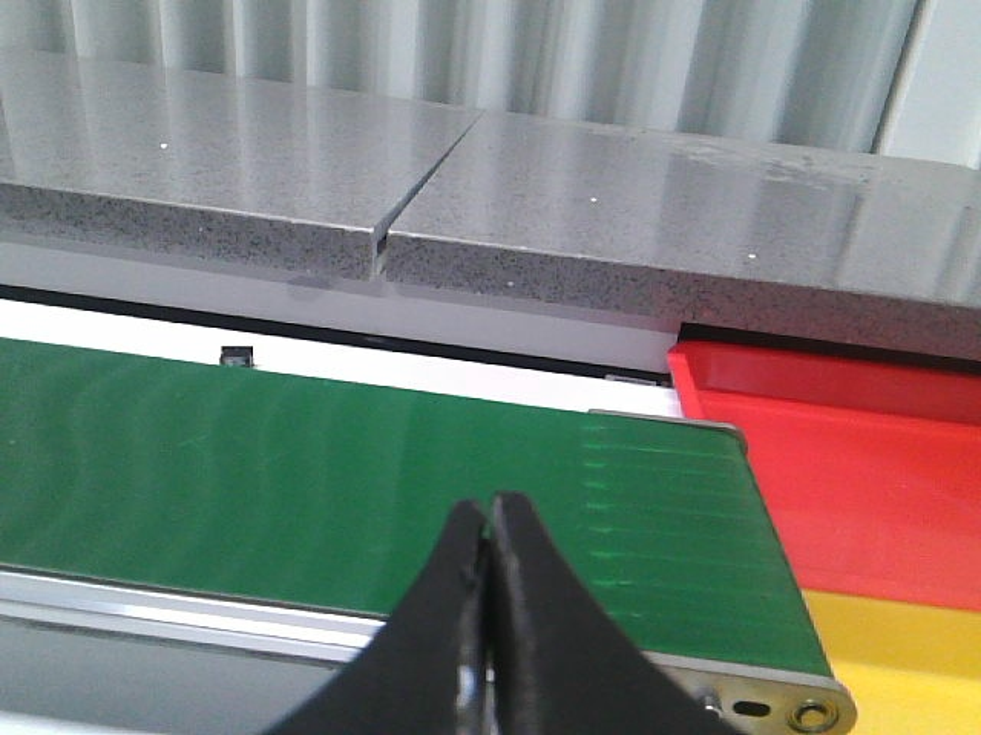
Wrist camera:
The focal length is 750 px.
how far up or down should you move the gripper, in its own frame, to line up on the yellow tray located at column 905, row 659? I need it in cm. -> 17.5 centimeters down
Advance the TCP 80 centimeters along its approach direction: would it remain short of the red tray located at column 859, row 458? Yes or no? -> no
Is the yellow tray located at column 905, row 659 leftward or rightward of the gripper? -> right
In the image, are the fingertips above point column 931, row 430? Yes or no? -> no
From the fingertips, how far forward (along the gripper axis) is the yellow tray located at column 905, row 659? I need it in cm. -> about 17.0 centimeters
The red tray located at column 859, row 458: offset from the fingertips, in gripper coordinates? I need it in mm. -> 236 millimeters right, 168 millimeters down, 341 millimeters forward
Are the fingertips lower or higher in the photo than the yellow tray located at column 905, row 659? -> higher
